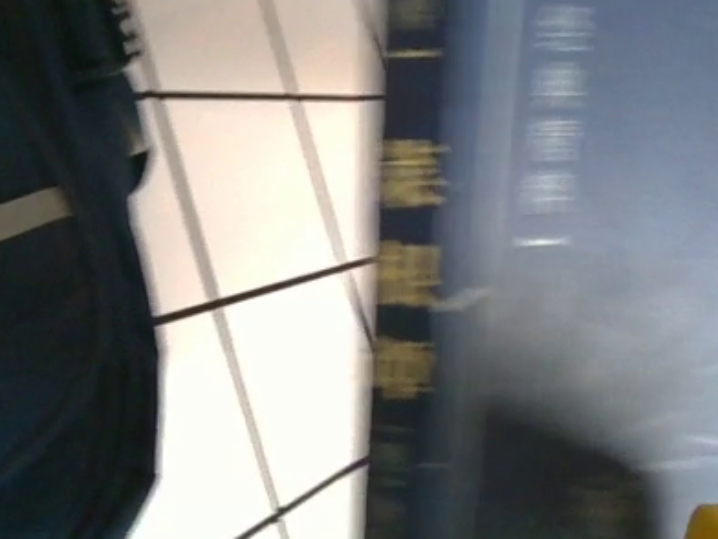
- viewer distance to the point at <566, 340>: 88 millimeters
- point-to-point distance the point at <585, 17>–the point at <566, 340>: 36 millimeters
- range to the point at <43, 142>: 215 millimeters
